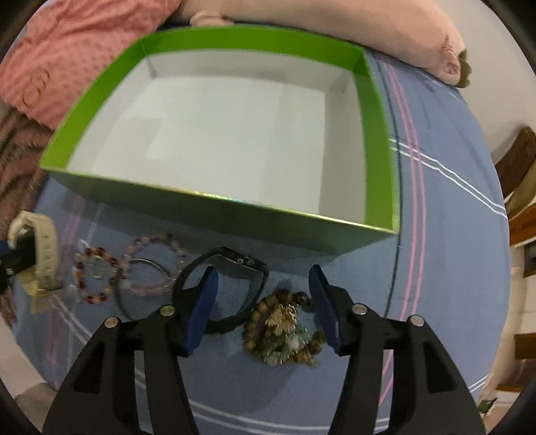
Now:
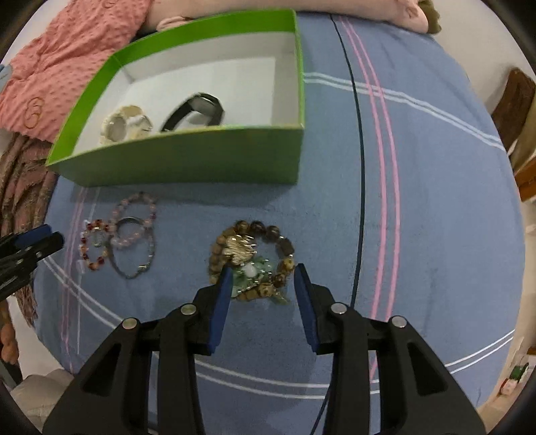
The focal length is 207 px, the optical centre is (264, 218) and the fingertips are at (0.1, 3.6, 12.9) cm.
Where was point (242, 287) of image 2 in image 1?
[282, 356]
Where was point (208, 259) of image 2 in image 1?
[243, 325]
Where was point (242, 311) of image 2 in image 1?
[274, 372]
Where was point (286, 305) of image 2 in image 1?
[317, 367]
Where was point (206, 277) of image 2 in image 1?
[239, 340]
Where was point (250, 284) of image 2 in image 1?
[289, 353]
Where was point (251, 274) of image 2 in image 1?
[292, 346]
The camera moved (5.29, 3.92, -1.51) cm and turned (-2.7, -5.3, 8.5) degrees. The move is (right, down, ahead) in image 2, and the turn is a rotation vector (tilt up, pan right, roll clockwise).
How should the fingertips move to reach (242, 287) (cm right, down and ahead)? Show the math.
Same point in image 1: (282, 356)
Lens distortion: too large to triangulate
Depth by eye ≈ 13.7 cm
Right of the camera ≈ -1.6 cm
Down from the camera ≈ 4.8 cm
From the fingertips = (right, down, depth) − fingertips = (-1.6, 4.8, 13.7) − (0.1, 3.6, 12.9) = (-1.7, 1.2, 0.8) cm
Between the fingers? maybe
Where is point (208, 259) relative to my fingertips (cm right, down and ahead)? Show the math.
Same point in image 1: (243, 325)
Lens distortion: large, but it has little effect on this depth
Corrected for the turn = (243, 325) rotated by (2.7, 5.3, -8.5) degrees = (277, 313)
Disparity in x = 277 − 208 = 69 px
Pixels from centre = 277 − 264 = 13 px
Depth = (focal length × move right − pixels from centre × move ahead) / disparity = (207 × 5.29 − 13 × (-1.51)) / 69 = (1095.03 − (-19.63)) / 69 = 1114.66 / 69 = 16.2 cm
Right of the camera ≈ -4.6 cm
Down from the camera ≈ 3.4 cm
From the fingertips = (right, down, depth) − fingertips = (-4.6, 3.4, 16.2) − (0.1, 3.6, 12.9) = (-4.7, -0.2, 3.3) cm
Between the fingers? no
